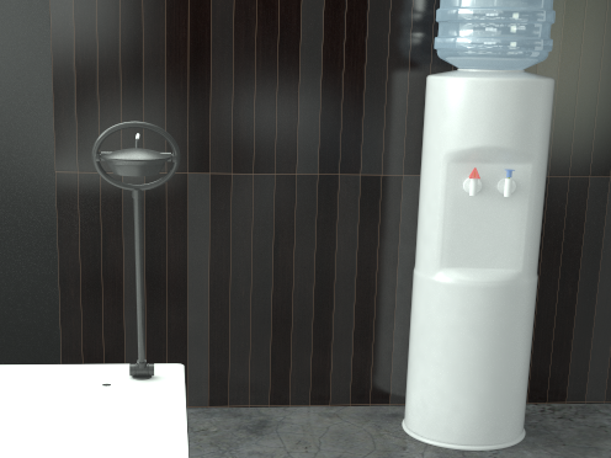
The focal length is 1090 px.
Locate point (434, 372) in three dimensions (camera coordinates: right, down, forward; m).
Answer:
(0.44, 0.49, 3.69)

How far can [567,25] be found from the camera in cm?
393

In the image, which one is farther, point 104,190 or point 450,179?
point 104,190

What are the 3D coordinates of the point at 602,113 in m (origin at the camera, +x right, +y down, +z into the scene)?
(1.07, -0.41, 4.00)

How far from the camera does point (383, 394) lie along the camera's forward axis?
4130mm

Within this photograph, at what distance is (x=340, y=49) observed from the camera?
12.6 feet

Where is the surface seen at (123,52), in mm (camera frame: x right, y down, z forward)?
(-621, -602, 3761)

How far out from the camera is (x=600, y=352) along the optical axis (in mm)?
4196

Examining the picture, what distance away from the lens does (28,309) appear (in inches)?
154

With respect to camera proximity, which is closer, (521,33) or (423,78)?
(521,33)

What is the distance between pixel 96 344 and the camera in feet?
13.0

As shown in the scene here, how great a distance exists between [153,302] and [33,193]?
571 mm

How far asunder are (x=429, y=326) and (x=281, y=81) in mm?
992

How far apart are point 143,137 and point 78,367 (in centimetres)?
164

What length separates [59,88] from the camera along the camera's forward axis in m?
3.75

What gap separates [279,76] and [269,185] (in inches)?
14.9

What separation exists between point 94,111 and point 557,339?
1913mm

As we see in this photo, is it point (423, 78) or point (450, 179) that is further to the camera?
point (423, 78)

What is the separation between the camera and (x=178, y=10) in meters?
3.76

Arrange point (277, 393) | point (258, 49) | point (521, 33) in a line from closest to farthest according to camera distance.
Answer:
point (521, 33) → point (258, 49) → point (277, 393)

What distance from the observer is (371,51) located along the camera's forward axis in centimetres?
386

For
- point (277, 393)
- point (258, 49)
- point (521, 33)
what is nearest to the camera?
point (521, 33)

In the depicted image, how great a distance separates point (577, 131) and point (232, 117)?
1.25m
